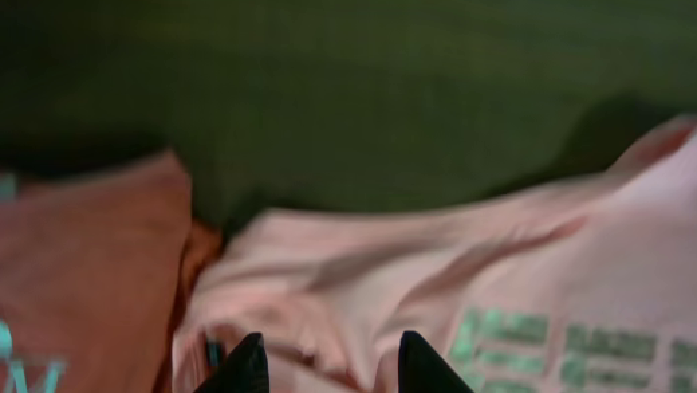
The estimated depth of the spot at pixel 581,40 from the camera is 32.5cm.
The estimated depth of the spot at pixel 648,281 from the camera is 30.2cm.
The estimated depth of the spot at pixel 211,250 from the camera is 27.5cm.
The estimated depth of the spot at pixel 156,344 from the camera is 25.9cm.
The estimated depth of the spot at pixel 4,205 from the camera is 22.8cm.
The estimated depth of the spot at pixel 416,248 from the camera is 29.5cm.
